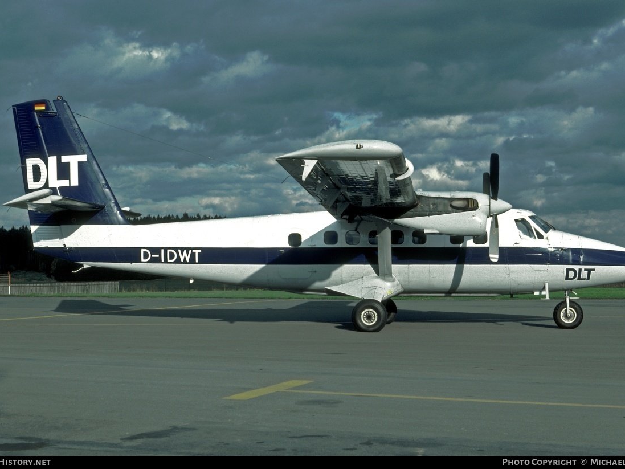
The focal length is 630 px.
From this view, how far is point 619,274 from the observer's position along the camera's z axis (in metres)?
16.9

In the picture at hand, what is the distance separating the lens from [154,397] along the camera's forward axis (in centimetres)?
825

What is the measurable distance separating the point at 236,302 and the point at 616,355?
2272cm

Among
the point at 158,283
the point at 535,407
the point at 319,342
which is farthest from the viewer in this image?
the point at 158,283

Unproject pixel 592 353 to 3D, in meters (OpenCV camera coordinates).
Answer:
(5.57, 2.36, 12.38)

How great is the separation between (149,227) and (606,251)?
1312 centimetres

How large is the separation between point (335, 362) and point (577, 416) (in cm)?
516

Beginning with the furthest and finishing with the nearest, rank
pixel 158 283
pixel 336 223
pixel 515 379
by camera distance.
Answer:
pixel 158 283
pixel 336 223
pixel 515 379

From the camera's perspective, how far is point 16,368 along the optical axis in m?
10.6

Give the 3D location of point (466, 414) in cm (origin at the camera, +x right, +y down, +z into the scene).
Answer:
(176, 205, 713)

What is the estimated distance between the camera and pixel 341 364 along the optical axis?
11072 mm

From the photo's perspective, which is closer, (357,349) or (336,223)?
(357,349)

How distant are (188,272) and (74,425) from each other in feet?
39.4

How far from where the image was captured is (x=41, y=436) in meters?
6.26

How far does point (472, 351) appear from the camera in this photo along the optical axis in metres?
12.7

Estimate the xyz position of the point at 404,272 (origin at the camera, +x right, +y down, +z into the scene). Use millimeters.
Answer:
(2581, 1067, 17479)

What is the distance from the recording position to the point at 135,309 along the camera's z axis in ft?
84.2

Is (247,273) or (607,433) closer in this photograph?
(607,433)

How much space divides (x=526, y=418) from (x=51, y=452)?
487 cm

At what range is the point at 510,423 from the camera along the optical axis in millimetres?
6676

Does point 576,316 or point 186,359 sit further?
point 576,316

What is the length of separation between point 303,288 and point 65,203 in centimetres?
730

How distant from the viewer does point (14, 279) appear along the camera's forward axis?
69.1 m
